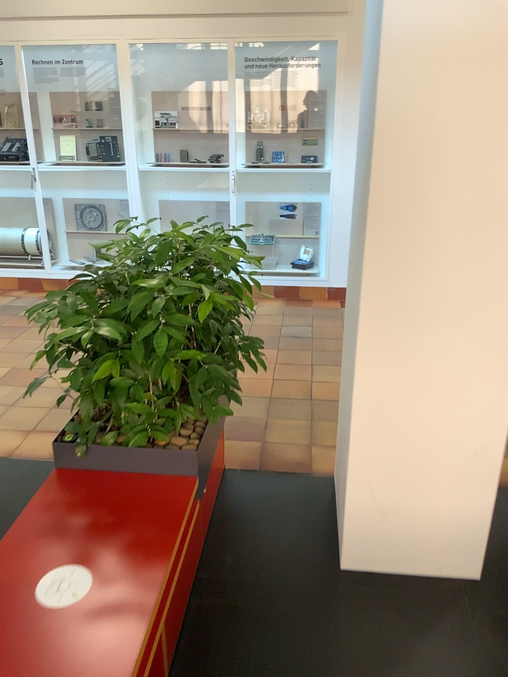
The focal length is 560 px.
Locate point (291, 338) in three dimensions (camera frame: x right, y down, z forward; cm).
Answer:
(29, 6, 421)

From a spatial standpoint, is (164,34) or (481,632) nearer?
(481,632)

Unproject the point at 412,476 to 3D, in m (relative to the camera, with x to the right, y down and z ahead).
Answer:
(0.54, 0.49, 1.89)

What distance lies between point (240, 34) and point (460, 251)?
357 centimetres

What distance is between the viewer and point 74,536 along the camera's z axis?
1.59 meters

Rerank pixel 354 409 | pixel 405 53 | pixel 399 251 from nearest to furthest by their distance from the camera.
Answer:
pixel 405 53 < pixel 399 251 < pixel 354 409

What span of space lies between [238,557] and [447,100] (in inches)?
67.0

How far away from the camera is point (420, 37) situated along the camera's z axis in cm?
142

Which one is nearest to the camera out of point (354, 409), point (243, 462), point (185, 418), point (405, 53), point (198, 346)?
point (405, 53)

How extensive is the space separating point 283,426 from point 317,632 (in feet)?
4.21

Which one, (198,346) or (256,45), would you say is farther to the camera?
(256,45)

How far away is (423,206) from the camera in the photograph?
1568 millimetres

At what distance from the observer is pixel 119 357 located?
182 centimetres

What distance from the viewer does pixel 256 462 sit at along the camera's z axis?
8.94 feet

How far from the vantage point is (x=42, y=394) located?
3.32 metres

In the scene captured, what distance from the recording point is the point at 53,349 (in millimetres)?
1884

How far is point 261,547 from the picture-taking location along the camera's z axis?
2.19 metres

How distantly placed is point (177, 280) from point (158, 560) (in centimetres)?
83

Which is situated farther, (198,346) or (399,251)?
(198,346)

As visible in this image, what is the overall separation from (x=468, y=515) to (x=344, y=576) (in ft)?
1.63

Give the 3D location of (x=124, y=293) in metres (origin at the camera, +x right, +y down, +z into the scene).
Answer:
(-0.43, -0.12, 1.86)

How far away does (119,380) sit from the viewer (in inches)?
69.8

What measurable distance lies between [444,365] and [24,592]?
52.5 inches
